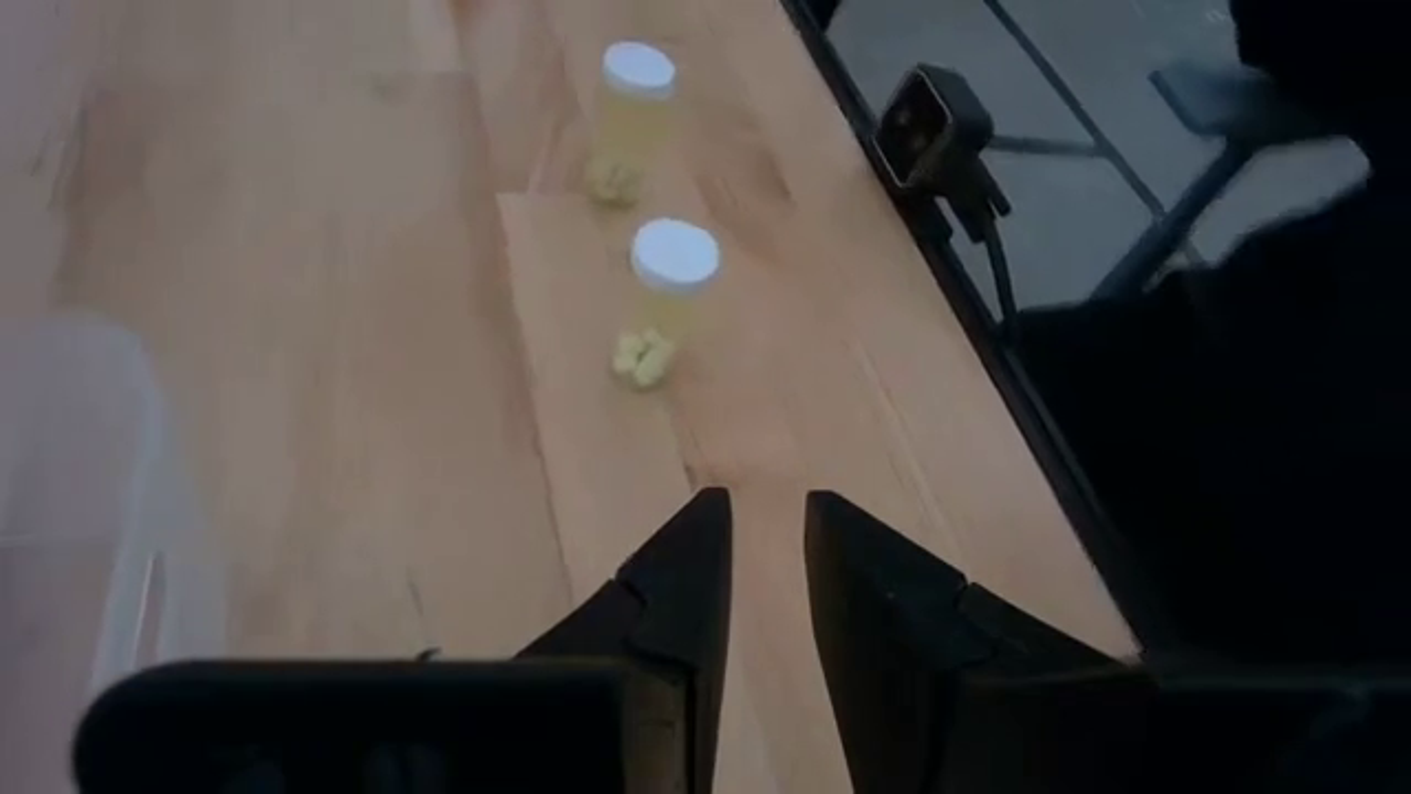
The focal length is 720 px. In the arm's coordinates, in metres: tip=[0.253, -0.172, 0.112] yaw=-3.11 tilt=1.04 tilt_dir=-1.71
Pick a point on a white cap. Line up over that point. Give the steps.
White cap: pixel (673, 245)
Going straight down, the gripper lands at: (631, 719)
Error right in the picture ≈ -0.009 m, ignoring height (the point only appears right of the landing spot because of the viewpoint)
Error up in the picture ≈ 0.117 m
Picture right, in the arm's axes = (cos(yaw), sin(yaw)) = (cos(-3.11), sin(-3.11)) = (-1.000, -0.032)
Picture up, in the arm's axes = (-sin(yaw), cos(yaw)) = (0.032, -1.000)
Move = error right · picture right + error up · picture up = -0.009 · (-1.000, -0.032) + 0.117 · (0.032, -1.000) = (0.013, -0.117) m
Target = tip + move = (0.253, -0.172) + (0.013, -0.117) = (0.266, -0.289) m
Distance to move = √(0.013² + (-0.117)²) = 0.118 m
Lined up already (within 0.02 m)? 0.118 ≥ 0.02, so no
